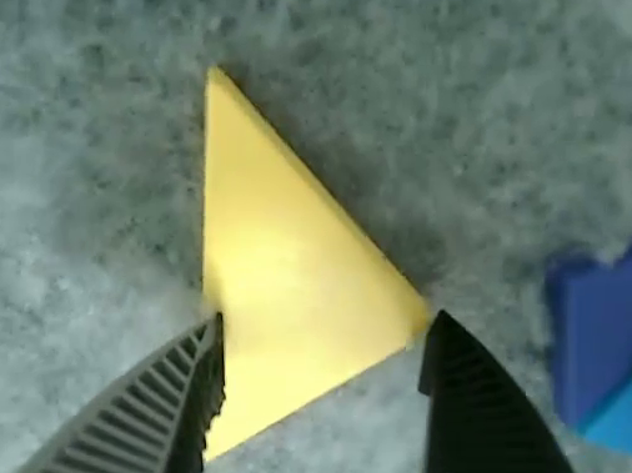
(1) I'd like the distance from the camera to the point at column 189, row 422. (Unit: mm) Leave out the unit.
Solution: 96
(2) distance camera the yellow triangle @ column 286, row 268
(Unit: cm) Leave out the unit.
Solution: 12.3
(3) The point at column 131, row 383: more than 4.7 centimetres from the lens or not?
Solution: Yes.
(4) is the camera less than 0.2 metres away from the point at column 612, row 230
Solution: Yes.
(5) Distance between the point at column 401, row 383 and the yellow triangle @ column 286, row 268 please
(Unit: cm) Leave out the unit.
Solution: 4.7
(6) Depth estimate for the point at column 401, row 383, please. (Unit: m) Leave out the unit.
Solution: 0.145
